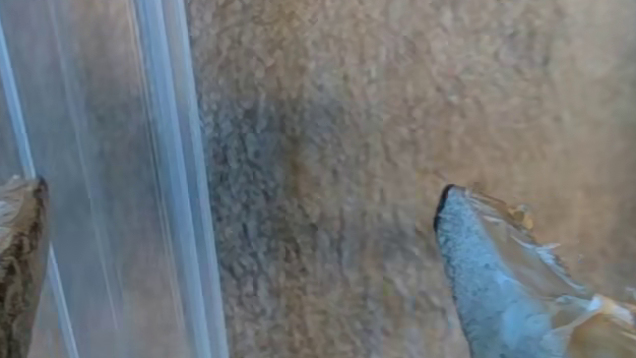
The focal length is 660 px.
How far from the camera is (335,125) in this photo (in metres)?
0.190

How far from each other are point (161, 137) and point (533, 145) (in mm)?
114

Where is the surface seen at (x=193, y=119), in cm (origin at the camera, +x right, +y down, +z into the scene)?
(-3.3, -1.6, 17.2)

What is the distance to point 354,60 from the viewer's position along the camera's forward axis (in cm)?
18.7

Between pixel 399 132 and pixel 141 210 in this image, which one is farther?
pixel 399 132

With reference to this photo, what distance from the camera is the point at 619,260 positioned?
0.792 feet

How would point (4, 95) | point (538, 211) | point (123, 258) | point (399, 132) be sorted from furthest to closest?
point (538, 211) → point (399, 132) → point (123, 258) → point (4, 95)

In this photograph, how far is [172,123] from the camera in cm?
17.1

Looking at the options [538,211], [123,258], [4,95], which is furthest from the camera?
[538,211]

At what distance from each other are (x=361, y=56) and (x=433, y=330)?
9.5 centimetres

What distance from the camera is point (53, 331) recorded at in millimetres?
173

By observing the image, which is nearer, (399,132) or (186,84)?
(186,84)

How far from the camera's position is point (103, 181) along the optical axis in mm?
169

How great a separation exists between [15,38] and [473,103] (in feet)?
0.422

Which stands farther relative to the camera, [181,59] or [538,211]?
[538,211]

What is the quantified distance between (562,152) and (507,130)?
0.070ft

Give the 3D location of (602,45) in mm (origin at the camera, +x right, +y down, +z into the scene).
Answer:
(81, -38, 214)

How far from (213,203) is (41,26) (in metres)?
0.065

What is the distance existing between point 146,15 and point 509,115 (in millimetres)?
111

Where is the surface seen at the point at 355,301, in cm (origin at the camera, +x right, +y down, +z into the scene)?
(1.1, 3.9, 20.9)

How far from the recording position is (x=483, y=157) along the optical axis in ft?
0.690

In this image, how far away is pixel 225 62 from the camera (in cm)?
17.3

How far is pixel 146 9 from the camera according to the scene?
6.37 inches
